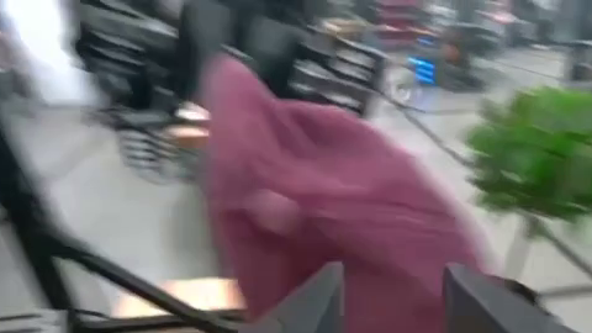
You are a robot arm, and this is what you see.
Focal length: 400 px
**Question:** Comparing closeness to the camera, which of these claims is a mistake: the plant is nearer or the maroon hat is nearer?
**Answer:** the plant is nearer

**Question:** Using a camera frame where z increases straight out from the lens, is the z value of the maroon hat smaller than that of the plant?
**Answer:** yes

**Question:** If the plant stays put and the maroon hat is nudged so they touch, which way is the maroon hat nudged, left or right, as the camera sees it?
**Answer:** right

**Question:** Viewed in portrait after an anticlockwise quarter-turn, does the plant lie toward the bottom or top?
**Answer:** top

